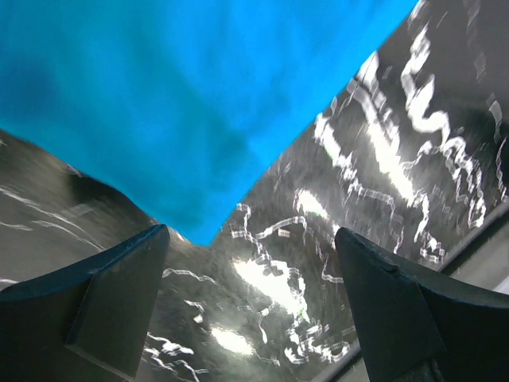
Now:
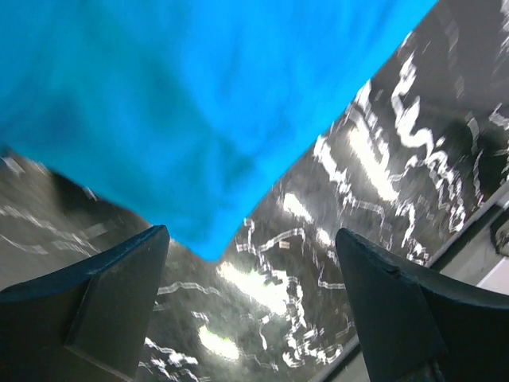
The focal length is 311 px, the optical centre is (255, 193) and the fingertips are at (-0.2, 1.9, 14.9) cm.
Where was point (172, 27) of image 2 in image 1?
out of view
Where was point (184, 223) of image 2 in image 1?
[175, 206]
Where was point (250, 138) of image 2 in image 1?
[243, 117]
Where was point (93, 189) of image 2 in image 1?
[76, 166]
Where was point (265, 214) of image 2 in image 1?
[261, 199]
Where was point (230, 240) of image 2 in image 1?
[222, 225]
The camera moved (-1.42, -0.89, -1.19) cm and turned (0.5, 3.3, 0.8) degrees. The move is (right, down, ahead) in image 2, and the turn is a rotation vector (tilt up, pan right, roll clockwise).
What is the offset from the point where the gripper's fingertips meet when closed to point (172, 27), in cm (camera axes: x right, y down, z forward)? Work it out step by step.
Match in image 1: out of view, so can't triangulate
Estimated depth ≈ 13.4 cm
Right of the camera = (x − centre x) × depth / focal length = (172 − 255) × 13.4 / 311 = -3.6 cm
Down from the camera = (y − centre y) × depth / focal length = (27 − 193) × 13.4 / 311 = -7.2 cm
Offset = (right, down, depth) − fingertips = (-3.6, -7.2, 13.4) − (-0.2, 1.9, 14.9) = (-3.4, -9.1, -1.5) cm
Is that point where the fingertips would close? no
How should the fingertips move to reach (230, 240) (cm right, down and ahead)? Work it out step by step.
Match in image 1: (222, 225)
Lens distortion: small
Corrected for the turn = (222, 225) rotated by (-0.5, -3.3, -0.8) degrees = (204, 229)
Parallax in x = 204 − 230 = -26 px
Pixels from centre = 204 − 255 = -51 px
Depth = (focal length × move right − pixels from centre × move ahead) / parallax = (311 × (-1.42) − (-51) × (-1.19)) / (-26) = (-441.62 − 60.69) / (-26) = -502.31 / (-26) = 19.3 cm
Right of the camera = (x − centre x) × depth / focal length = (230 − 255) × 19.3 / 311 = -1.6 cm
Down from the camera = (y − centre y) × depth / focal length = (240 − 193) × 19.3 / 311 = 2.9 cm
Offset = (right, down, depth) − fingertips = (-1.6, 2.9, 19.3) − (-0.2, 1.9, 14.9) = (-1.4, 1.0, 4.4) cm
Is that point where the fingertips would close? no
